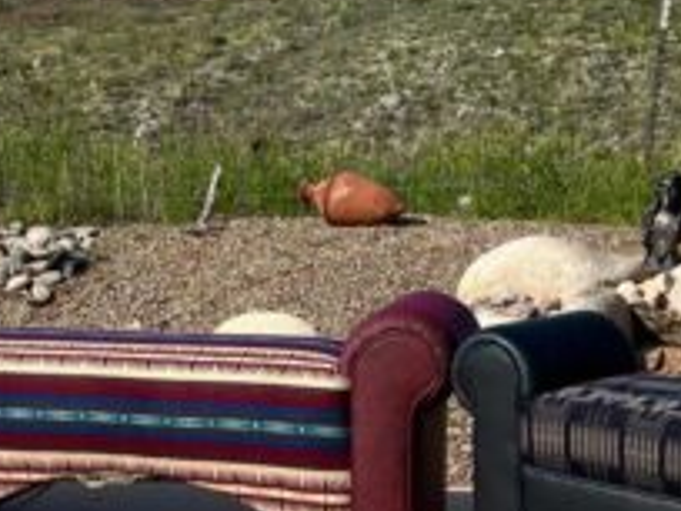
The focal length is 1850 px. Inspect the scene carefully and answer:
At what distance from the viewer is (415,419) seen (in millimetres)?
5089

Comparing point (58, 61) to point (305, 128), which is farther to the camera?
point (58, 61)

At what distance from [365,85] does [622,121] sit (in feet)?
15.0

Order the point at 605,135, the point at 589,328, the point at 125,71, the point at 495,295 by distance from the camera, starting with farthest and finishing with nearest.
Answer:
the point at 125,71
the point at 605,135
the point at 495,295
the point at 589,328

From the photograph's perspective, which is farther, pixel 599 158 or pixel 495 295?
pixel 599 158

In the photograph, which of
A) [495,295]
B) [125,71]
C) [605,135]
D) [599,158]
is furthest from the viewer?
[125,71]

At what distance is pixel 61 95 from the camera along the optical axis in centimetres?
2892

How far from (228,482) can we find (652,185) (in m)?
6.69

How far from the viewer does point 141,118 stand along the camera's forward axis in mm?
26421

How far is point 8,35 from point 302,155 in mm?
24003

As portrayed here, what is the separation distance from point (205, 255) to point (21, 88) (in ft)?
66.8

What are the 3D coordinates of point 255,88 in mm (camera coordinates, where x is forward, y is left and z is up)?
(28773, 1333, 2597)

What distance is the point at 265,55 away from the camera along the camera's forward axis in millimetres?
31147

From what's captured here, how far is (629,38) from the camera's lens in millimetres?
28833

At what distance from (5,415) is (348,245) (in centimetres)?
467

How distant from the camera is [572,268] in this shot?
8775mm

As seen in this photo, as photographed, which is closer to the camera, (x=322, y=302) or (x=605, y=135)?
(x=322, y=302)

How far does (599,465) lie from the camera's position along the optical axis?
15.5 ft

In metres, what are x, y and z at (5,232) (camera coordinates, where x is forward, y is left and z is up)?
(10.24, 1.88, 0.13)

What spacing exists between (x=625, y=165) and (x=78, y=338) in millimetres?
7309

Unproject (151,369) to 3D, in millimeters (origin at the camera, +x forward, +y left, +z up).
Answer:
(5261, 541, -325)

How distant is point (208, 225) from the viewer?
10.7 metres

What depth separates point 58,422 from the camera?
5.33m
